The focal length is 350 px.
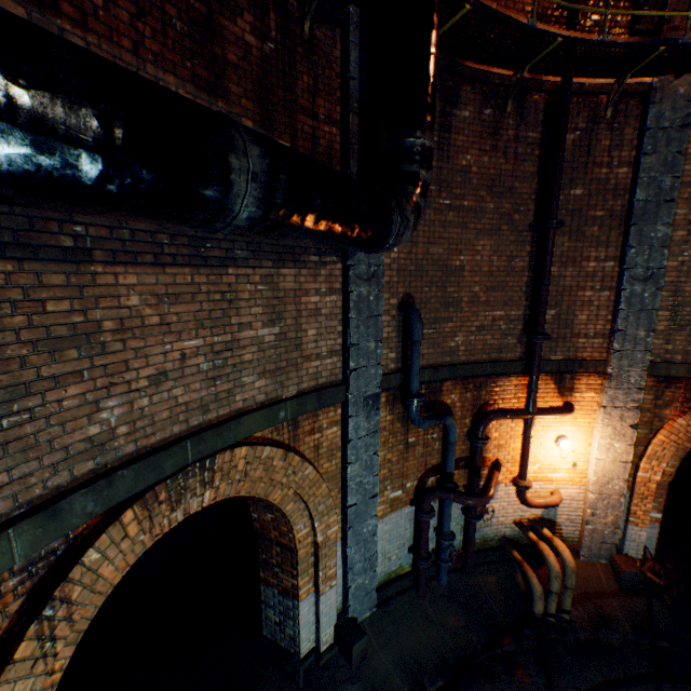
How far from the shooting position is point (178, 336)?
3385 millimetres

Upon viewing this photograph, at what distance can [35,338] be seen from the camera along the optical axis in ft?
7.80

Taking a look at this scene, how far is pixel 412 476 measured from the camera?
21.7 ft

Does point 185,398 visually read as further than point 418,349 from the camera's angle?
No

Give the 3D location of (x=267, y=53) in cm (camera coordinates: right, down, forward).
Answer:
(-87, -323, 382)

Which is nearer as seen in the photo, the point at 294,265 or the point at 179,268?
the point at 179,268

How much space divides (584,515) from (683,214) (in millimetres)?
6220

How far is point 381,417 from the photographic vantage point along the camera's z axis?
5.99 m

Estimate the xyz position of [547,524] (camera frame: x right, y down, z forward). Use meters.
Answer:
(4.48, 3.96, 7.65)

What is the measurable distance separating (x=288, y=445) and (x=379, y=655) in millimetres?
4267

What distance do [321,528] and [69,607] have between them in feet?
11.0

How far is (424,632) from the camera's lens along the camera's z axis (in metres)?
6.31

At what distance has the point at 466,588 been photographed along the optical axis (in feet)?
23.1

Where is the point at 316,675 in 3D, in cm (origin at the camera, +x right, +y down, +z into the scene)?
(-46, 527, 552)

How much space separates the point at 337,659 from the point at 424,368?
5068mm

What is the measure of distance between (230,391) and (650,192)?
7.72 meters

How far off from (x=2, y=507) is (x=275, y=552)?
4149 mm

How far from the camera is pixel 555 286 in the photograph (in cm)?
665

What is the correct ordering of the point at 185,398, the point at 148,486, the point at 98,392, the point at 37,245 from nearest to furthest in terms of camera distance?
the point at 37,245 < the point at 98,392 < the point at 148,486 < the point at 185,398

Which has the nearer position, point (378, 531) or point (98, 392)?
point (98, 392)

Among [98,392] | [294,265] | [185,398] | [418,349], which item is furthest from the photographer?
[418,349]

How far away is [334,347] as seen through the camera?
16.9ft

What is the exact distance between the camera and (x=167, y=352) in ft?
10.8
